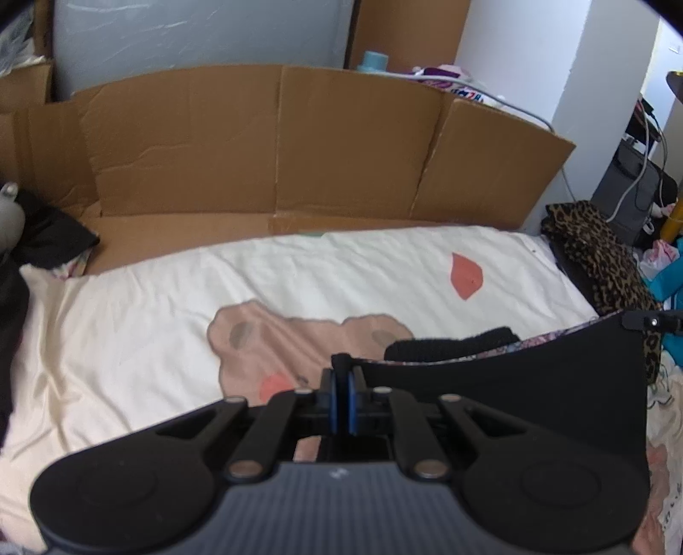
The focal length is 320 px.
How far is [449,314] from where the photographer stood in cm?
35.0

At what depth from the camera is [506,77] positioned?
423 mm

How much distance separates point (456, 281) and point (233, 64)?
1.320 feet

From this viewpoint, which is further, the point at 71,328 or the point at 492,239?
the point at 492,239

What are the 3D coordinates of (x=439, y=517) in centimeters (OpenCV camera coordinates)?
(1.7, 3.7, 4.1)

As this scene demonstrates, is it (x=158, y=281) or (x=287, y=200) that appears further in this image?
(x=287, y=200)

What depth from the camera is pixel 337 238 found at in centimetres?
41.3

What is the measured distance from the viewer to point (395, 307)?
34.4cm

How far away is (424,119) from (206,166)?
31.0 cm

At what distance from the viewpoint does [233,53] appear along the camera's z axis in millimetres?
295

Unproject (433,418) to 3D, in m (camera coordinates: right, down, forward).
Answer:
(0.029, 0.037, 0.088)

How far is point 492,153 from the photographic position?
37.8 cm

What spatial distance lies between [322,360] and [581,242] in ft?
1.491

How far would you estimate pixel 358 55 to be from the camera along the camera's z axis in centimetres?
53.0

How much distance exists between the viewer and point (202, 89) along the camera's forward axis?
0.301 meters

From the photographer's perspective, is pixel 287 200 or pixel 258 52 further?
pixel 287 200

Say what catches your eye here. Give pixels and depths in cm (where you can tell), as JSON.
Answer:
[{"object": "bed", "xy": [128, 342], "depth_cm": 25.1}, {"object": "black garment", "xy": [534, 376]}]

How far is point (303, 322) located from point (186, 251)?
0.585ft
